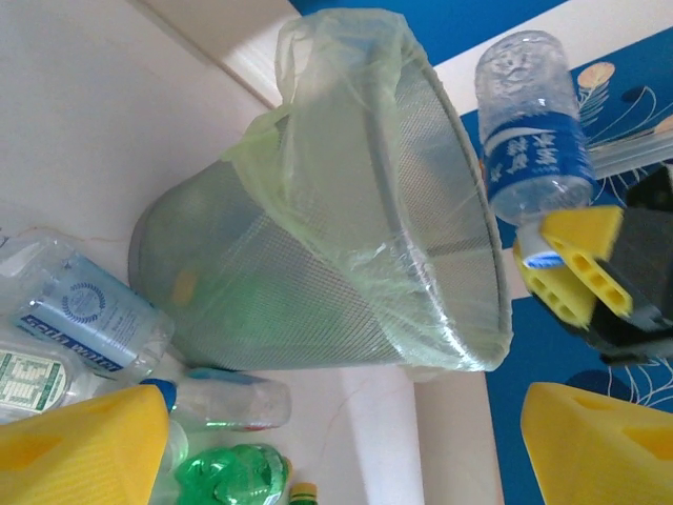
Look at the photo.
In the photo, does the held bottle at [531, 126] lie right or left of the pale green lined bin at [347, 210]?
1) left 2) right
2)
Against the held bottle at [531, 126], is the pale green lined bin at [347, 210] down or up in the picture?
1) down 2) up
1)
